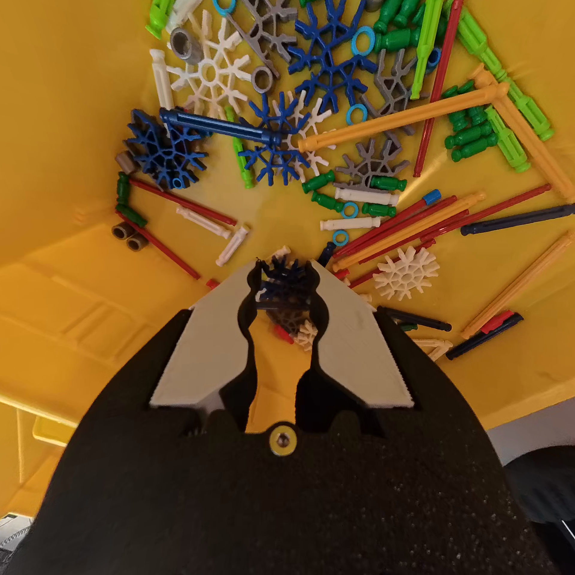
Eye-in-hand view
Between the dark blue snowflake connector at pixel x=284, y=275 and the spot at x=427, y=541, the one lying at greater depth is the dark blue snowflake connector at pixel x=284, y=275.
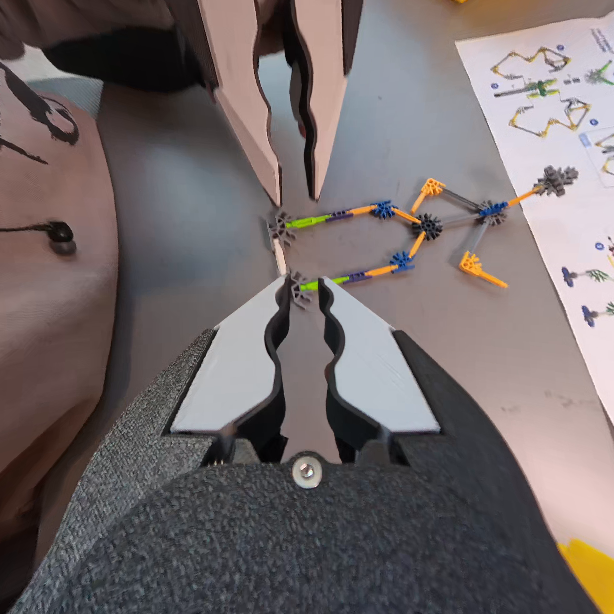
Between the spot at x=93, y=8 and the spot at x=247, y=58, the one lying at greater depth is the spot at x=93, y=8.
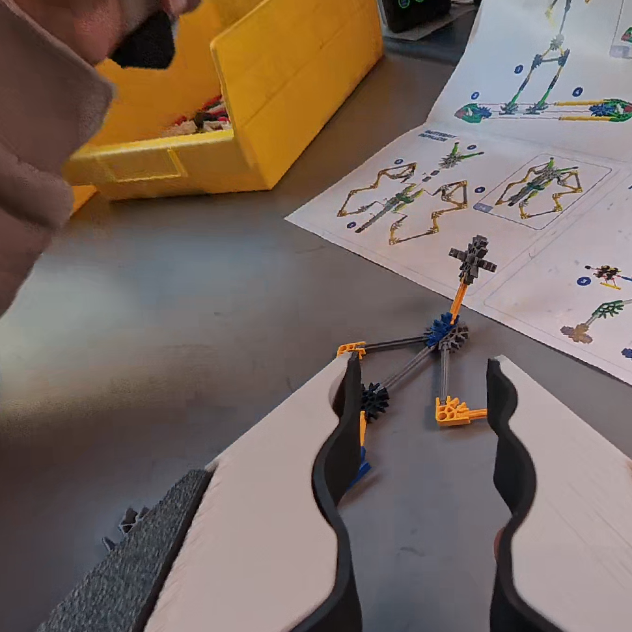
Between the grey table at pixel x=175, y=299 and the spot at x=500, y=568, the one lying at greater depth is the grey table at pixel x=175, y=299.
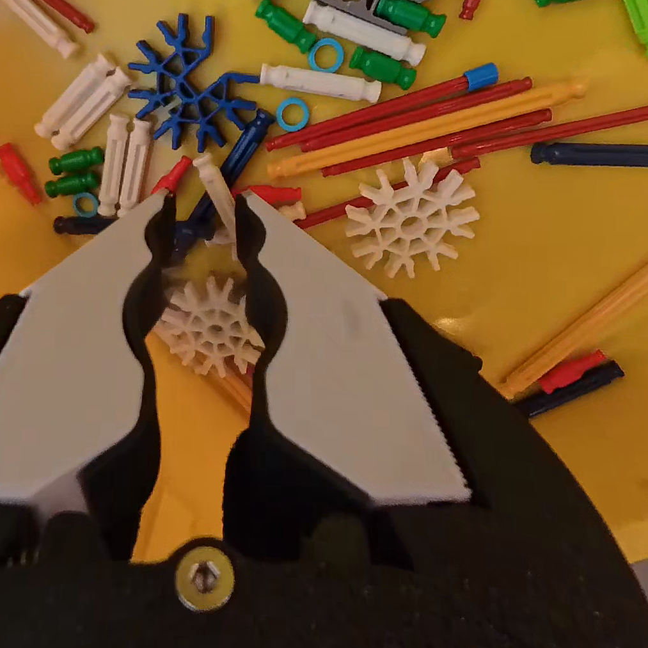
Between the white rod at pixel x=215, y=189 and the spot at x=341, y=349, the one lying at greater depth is the white rod at pixel x=215, y=189.
